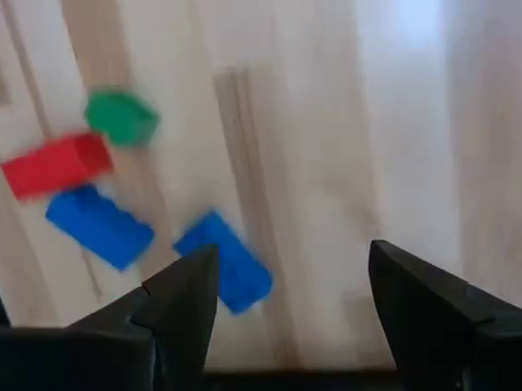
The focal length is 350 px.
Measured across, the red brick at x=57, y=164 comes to 34 millimetres.
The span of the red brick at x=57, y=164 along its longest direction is 67 millimetres.
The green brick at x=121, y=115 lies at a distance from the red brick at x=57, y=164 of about 57 millimetres.
